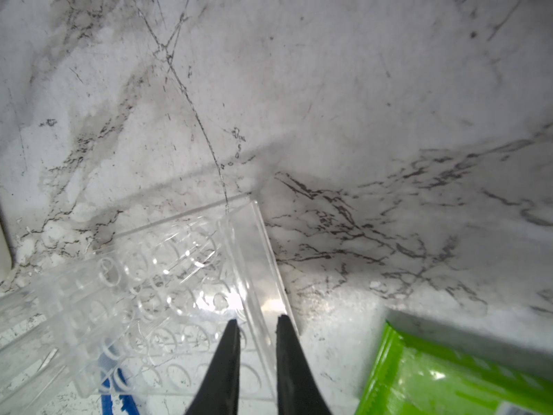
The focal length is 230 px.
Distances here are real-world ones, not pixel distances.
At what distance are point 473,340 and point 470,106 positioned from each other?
0.089m

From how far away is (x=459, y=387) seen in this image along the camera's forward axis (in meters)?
0.102

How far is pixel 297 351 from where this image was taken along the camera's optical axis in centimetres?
7.6

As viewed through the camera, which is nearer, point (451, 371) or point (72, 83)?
point (451, 371)

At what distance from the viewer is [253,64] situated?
0.103 meters

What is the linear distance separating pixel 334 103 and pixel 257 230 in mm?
65

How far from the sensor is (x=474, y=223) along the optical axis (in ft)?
0.324

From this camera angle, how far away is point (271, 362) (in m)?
0.128

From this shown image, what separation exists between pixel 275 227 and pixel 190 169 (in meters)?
0.054

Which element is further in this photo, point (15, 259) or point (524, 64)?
point (15, 259)

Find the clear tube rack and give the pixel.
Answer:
(183,287)

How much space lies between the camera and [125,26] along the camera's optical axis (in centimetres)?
11.3

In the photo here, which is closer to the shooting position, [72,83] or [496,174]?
[496,174]

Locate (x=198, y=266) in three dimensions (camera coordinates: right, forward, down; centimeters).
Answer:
(-4.6, 13.3, 3.2)

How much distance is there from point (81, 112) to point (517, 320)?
0.238m

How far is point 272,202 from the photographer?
0.379ft

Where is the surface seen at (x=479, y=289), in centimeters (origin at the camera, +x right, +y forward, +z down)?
(8.1, 10.3, 3.1)

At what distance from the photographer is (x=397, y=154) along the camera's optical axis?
0.099 meters
